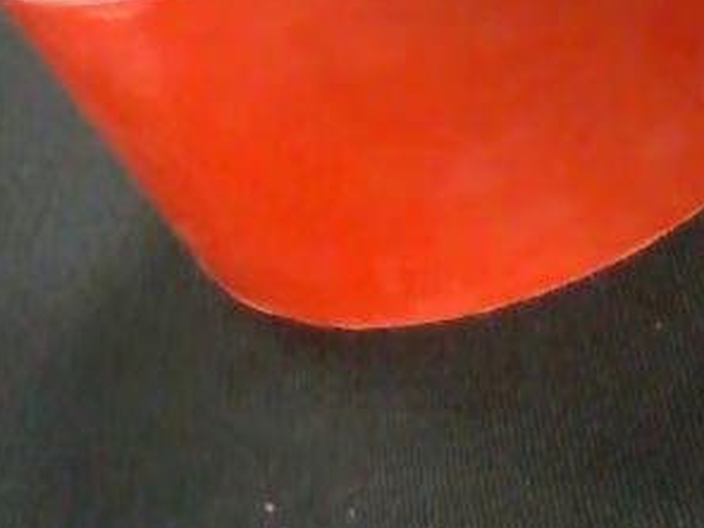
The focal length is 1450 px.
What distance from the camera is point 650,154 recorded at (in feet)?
0.482

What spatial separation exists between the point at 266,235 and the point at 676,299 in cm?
4.3

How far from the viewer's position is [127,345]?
182mm

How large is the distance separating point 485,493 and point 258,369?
1.46 inches

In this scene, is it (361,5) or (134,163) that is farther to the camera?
(134,163)

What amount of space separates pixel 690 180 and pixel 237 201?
46 millimetres

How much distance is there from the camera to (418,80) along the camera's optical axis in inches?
5.37

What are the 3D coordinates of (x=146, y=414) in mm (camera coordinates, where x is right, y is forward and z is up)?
(-24, 171, -18)

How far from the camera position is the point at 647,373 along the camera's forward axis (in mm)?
142

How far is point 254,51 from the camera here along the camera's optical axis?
13.5cm

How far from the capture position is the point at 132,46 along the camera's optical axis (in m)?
0.140

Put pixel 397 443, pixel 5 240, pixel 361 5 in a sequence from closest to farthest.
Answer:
pixel 361 5
pixel 397 443
pixel 5 240

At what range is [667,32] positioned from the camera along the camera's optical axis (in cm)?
14.1

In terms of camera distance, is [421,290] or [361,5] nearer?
[361,5]

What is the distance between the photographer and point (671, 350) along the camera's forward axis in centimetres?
14.3

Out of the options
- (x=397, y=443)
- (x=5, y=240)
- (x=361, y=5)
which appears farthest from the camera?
(x=5, y=240)

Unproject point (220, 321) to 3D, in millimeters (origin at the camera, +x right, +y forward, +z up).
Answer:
(-16, 177, -7)

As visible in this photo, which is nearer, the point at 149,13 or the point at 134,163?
the point at 149,13

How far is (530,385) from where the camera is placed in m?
0.148

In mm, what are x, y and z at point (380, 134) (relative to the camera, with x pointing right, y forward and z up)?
(3, 141, 12)

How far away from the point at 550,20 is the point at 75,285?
8.6cm

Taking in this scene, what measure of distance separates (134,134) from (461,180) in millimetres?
36
